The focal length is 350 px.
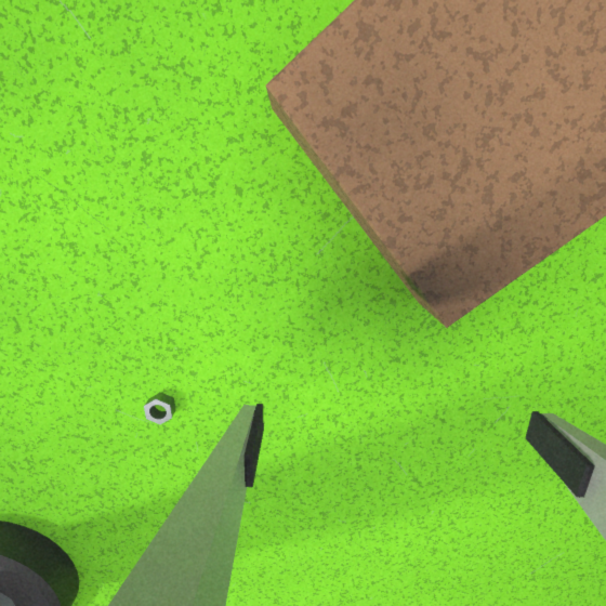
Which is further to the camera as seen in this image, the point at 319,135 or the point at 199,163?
the point at 199,163

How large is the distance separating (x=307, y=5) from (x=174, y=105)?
6.3 centimetres

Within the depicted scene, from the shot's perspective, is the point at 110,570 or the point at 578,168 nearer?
the point at 578,168

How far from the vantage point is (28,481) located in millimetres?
193

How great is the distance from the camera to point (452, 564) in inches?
8.67

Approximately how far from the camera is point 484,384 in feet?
0.594

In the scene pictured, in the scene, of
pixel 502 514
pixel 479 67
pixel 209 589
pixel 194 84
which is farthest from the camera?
pixel 502 514

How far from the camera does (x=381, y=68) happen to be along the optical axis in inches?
4.20

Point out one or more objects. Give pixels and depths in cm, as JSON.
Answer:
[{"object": "nut", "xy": [158, 413], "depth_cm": 17.9}, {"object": "box", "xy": [457, 134], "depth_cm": 11.3}]

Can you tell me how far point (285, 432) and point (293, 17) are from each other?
18.6cm

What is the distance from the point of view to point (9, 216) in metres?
0.150

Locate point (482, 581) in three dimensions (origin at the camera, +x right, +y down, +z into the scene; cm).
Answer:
(11.6, 18.1, 22.6)

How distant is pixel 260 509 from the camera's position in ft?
0.666

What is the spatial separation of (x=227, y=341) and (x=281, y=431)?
5.9 cm

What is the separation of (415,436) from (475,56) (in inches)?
6.71

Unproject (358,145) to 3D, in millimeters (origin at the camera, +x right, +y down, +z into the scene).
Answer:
(18, -51, 113)

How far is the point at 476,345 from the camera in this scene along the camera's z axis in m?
0.174

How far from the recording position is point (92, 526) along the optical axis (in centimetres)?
20.4
